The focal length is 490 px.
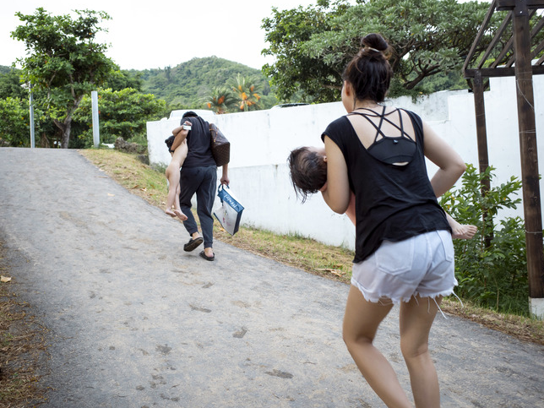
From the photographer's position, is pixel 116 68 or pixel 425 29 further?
pixel 116 68

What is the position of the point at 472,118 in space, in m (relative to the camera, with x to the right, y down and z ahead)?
(3.89, -1.66, 9.64)

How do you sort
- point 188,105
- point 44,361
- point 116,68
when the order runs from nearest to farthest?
point 44,361 → point 116,68 → point 188,105

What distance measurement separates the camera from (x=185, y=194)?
5779 mm

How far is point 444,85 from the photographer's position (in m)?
29.6

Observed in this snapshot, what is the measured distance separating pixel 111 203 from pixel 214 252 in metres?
3.24

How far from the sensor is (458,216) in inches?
234

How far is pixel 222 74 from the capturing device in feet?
211

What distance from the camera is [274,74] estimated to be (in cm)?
2026

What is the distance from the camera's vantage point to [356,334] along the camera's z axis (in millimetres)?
2179

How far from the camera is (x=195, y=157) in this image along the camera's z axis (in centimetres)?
568

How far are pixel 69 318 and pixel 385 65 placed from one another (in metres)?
3.27

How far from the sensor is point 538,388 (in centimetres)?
326

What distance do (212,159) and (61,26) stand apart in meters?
17.5

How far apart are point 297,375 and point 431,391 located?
1.29 meters

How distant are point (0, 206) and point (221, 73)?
5911 centimetres

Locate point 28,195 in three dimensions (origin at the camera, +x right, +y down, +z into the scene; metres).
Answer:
(-4.38, -0.15, 8.57)

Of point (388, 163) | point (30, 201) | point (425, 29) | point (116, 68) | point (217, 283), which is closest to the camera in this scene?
point (388, 163)

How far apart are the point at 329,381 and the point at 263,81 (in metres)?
65.8

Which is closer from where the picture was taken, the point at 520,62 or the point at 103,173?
the point at 520,62

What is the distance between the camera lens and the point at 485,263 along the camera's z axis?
5782mm

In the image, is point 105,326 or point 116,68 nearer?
point 105,326

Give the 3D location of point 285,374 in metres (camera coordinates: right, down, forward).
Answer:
(0.09, 1.14, 3.27)
